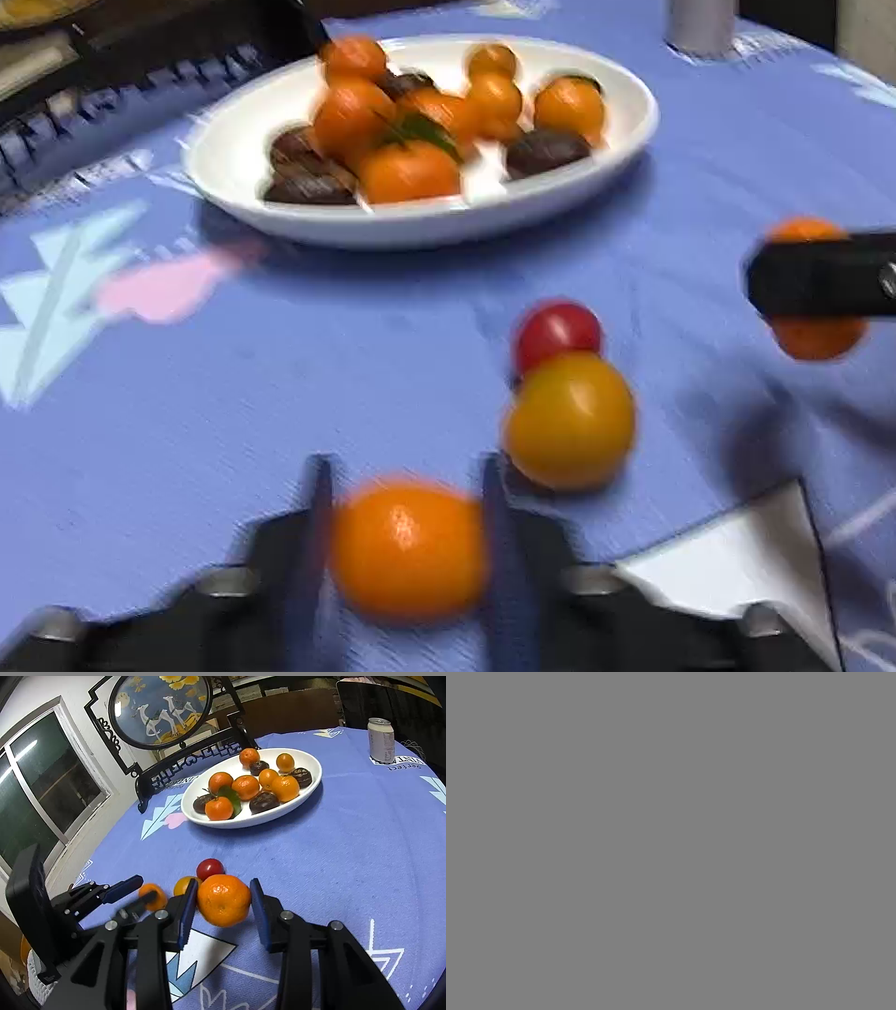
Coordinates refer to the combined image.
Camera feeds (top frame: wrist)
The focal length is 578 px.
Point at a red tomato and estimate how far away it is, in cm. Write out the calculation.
Position in the image: (559, 334)
Endpoints: (512, 349), (597, 318)
Size in pixels = √((597 − 512)² + (349 − 318)²) = 90 px
True size ≈ 2.9 cm
Depth = focal length × true size / size in pixels = 578 × 2.9 / 90 = 18.6 cm
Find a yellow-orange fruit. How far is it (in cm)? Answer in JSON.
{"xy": [568, 422], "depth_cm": 13.9}
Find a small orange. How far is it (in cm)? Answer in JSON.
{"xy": [408, 551], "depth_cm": 11.2}
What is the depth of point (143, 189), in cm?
34.2
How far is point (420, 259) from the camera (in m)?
0.245
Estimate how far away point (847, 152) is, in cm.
27.8
